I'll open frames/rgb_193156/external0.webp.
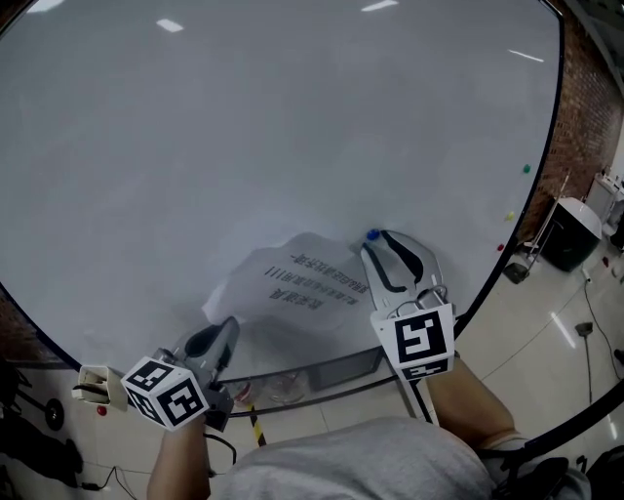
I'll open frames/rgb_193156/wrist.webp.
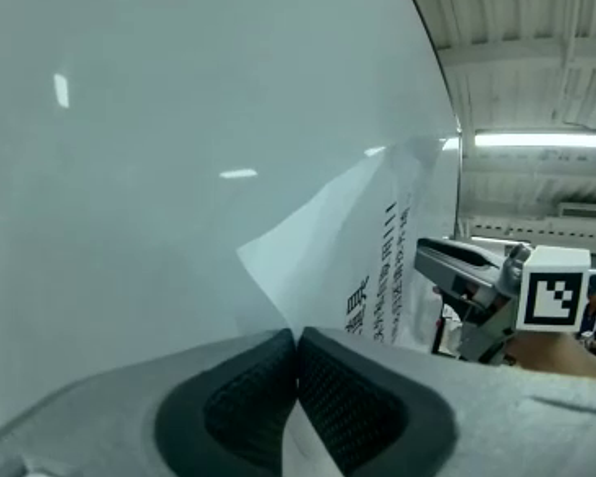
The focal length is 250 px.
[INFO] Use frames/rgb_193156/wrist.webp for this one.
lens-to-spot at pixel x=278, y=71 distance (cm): 11
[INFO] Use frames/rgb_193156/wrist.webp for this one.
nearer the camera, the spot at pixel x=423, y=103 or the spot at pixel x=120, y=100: spot at pixel x=120, y=100
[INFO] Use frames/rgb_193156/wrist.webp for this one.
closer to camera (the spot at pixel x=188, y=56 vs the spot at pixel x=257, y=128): spot at pixel x=188, y=56
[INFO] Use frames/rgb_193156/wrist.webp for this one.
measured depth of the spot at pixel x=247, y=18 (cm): 9
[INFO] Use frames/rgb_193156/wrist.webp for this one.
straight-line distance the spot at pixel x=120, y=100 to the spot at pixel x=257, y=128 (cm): 6
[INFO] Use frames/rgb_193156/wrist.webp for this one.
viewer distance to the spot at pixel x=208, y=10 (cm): 7
